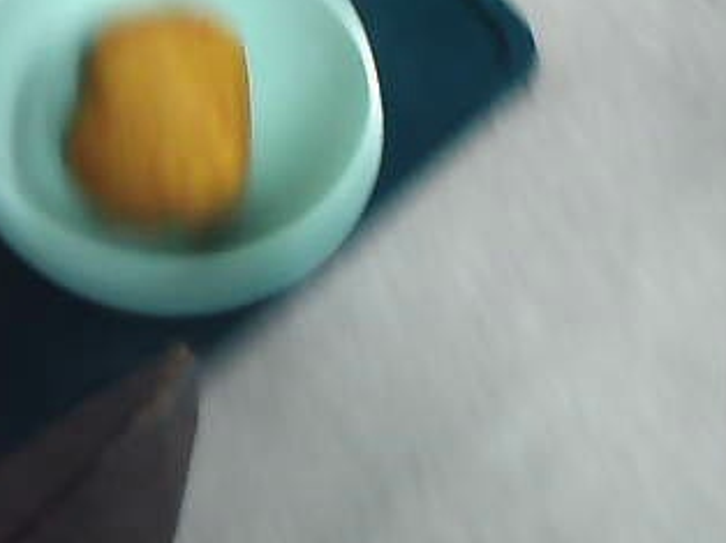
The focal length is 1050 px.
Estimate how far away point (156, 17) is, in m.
0.332
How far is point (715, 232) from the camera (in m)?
0.423
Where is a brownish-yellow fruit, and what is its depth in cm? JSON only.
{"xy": [158, 123], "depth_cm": 31.5}
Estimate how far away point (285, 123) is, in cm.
35.6
